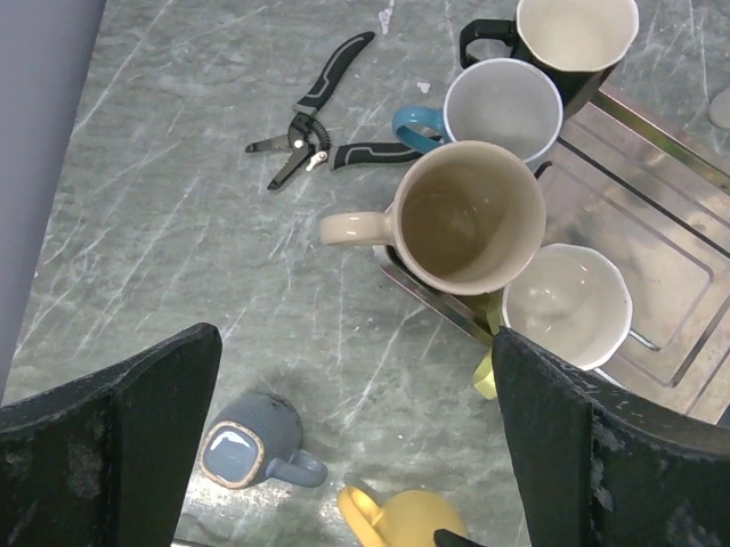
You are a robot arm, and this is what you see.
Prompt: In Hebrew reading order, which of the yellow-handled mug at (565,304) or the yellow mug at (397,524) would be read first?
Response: the yellow-handled mug

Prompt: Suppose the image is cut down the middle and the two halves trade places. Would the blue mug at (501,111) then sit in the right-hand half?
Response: no

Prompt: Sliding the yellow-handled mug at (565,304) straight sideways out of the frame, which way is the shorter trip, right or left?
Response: right

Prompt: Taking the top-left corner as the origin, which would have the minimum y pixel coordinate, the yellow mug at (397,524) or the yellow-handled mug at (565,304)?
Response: the yellow-handled mug

